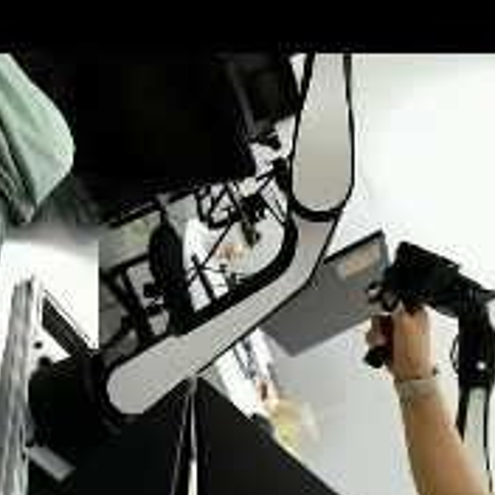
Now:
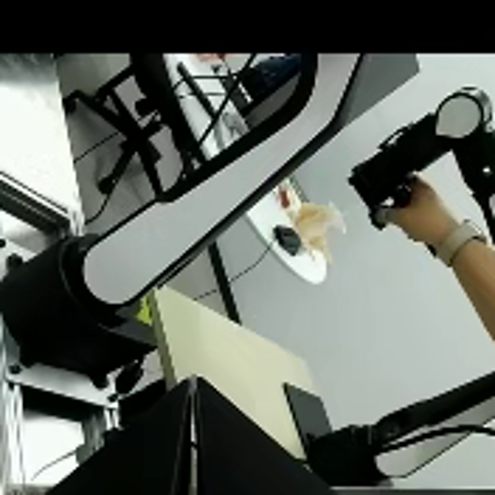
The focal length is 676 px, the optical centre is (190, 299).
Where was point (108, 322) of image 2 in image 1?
[112, 421]
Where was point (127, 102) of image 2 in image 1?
[136, 284]
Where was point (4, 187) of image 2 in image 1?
[47, 306]
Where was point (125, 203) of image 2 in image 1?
hidden
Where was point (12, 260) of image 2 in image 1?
[43, 360]
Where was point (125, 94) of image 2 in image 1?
[135, 276]
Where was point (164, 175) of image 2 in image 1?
hidden
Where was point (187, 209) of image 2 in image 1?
[198, 338]
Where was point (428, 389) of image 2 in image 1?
out of view
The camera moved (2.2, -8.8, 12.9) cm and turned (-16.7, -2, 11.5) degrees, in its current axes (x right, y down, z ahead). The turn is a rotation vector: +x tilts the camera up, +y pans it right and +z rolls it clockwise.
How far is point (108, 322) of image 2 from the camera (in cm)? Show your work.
Same point in image 1: (112, 421)
Lens distortion: small
With the camera's turn undone = (112, 421) rotated by (16.7, 2, -11.5) degrees = (142, 234)
Parallax in y = 234 - 322 = -88 px
Pixels from centre = 234 - 299 = -65 px
Depth = (focal length · move down - pixels from centre · move ahead) / parallax = (676 · (-8.8) - (-65) · 12.9) / (-88) = (-5948.8 - (-838.5)) / (-88) = -5110.3 / (-88) = 58.1 cm
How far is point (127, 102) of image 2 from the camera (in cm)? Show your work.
Same point in image 1: (136, 284)
Lens distortion: small
With the camera's turn undone = (136, 284) rotated by (16.7, 2, -11.5) degrees = (135, 91)
Parallax in y = 91 - 102 = -11 px
Pixels from centre = 91 - 299 = -208 px
Depth = (focal length · move down - pixels from centre · move ahead) / parallax = (676 · (-8.8) - (-208) · 12.9) / (-11) = (-5948.8 - (-2683.2)) / (-11) = -3265.6 / (-11) = 296.9 cm
